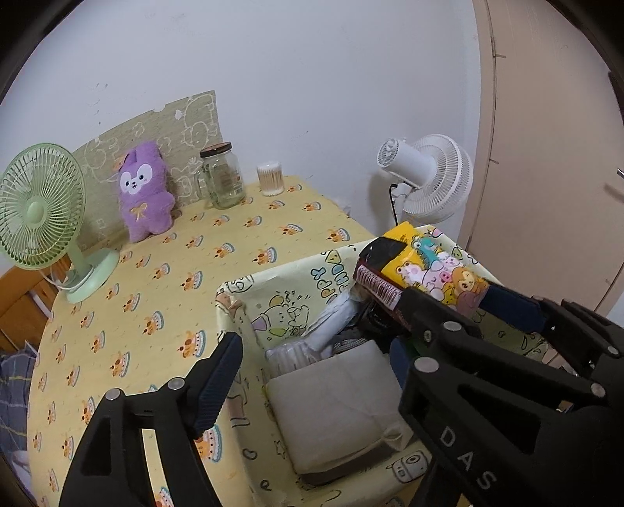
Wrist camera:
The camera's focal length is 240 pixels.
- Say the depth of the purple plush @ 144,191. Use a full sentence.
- Seen from the camera, the purple plush @ 144,191 lies at a depth of 39.8 cm.
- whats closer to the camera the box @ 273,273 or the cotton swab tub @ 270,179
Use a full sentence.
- Between the box @ 273,273 and the cotton swab tub @ 270,179, the one that comes first in depth is the box.
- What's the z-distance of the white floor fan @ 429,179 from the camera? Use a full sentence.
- From the viewpoint of this photo, the white floor fan @ 429,179 is 58.4 cm away.
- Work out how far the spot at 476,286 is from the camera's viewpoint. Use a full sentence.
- The spot at 476,286 has a depth from the camera of 11.0 cm.
